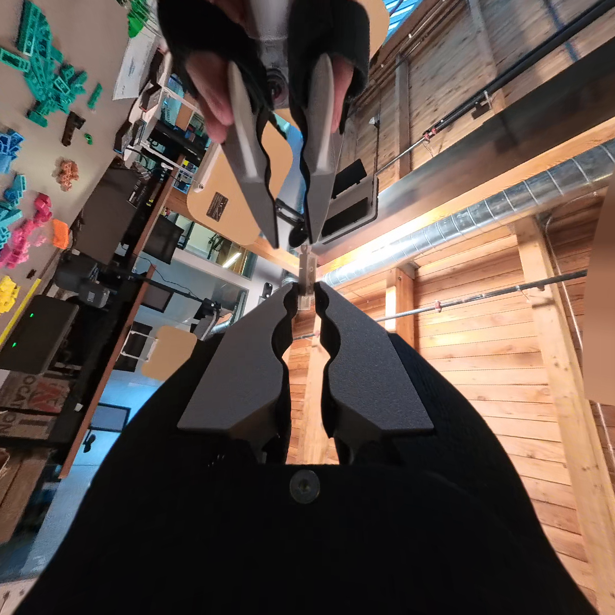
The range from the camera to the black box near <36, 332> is 0.4 m.
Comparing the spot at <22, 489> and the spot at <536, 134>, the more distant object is the spot at <22, 489>.
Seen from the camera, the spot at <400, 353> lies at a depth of 0.1 m.
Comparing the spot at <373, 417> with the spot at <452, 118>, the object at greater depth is the spot at <452, 118>.
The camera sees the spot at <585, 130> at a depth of 1.6 m.
